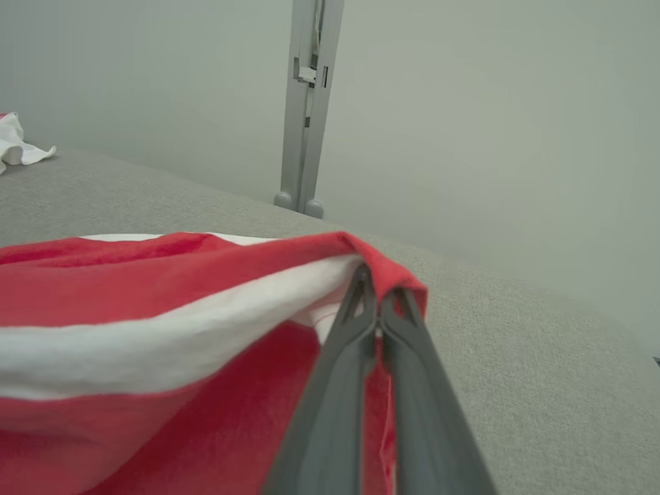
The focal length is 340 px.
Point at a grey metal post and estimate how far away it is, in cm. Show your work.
Location: (303, 104)
Edges: (286, 104), (328, 108)
Size in pixels = √((328 - 286)² + (108 - 104)²) = 42 px
True size ≈ 8.1 cm
Depth = focal length × true size / size in pixels = 340 × 8.1 / 42 = 65.6 cm
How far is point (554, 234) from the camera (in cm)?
68.4
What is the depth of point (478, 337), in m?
0.32
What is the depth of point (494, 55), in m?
0.54
